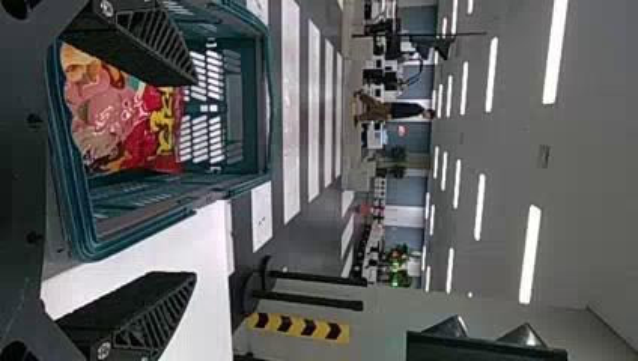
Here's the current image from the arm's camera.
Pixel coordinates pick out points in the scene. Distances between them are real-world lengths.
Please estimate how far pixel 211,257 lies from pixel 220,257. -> About 0.03 m.
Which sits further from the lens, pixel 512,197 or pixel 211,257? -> pixel 512,197
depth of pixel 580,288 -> Depth: 2.82 m.
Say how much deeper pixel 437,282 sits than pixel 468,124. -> By about 2.50 m.
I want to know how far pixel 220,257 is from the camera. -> Pixel 220,257 sits about 0.63 m away.
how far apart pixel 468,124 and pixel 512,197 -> Straight line: 3.36 m.
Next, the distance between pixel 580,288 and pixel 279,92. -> My estimate is 3.17 m.
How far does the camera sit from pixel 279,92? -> Maybe 3.00 m.
